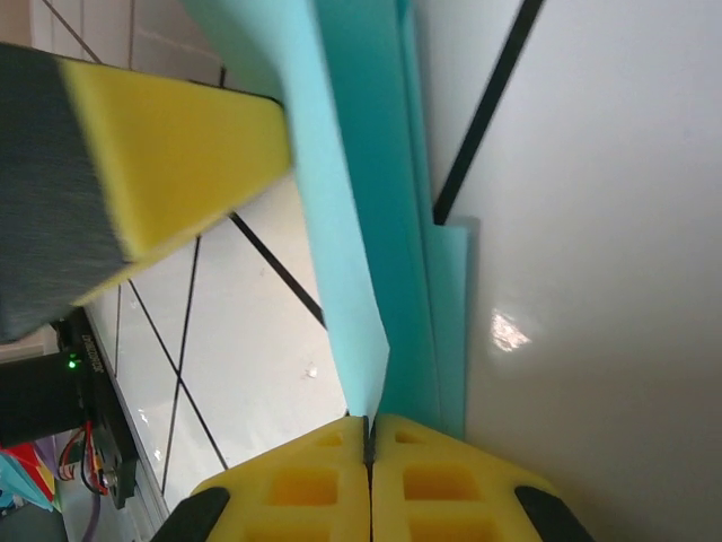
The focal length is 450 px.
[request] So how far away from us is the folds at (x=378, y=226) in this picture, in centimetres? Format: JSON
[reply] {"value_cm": 8.4}
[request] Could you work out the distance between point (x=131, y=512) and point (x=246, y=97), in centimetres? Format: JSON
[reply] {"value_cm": 34.1}
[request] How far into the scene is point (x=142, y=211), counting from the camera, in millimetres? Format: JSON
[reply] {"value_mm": 81}
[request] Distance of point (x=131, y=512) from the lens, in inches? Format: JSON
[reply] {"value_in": 12.6}
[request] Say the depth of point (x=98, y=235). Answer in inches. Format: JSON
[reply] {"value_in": 3.2}
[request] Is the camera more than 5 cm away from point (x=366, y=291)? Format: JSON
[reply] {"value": true}
